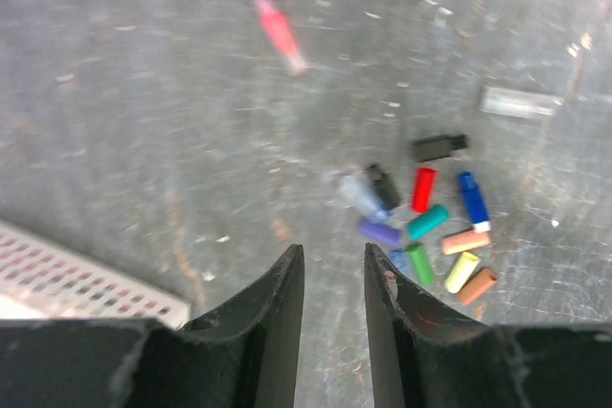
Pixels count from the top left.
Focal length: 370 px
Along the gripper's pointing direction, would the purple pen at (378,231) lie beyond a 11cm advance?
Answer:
No
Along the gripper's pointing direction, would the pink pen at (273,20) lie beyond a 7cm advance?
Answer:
Yes
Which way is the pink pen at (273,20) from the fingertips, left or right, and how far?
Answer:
Left: 3.9cm
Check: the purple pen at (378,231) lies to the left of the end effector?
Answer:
No
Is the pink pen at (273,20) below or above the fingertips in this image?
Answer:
Above
